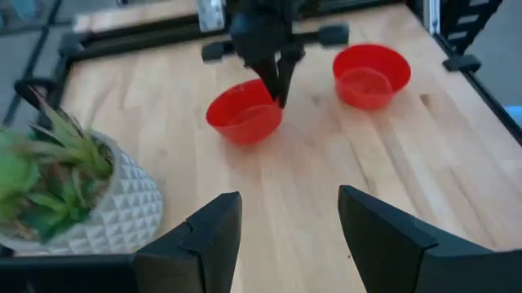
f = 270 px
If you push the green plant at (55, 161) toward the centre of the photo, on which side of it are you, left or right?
left
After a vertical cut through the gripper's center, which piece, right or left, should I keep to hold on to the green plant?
left
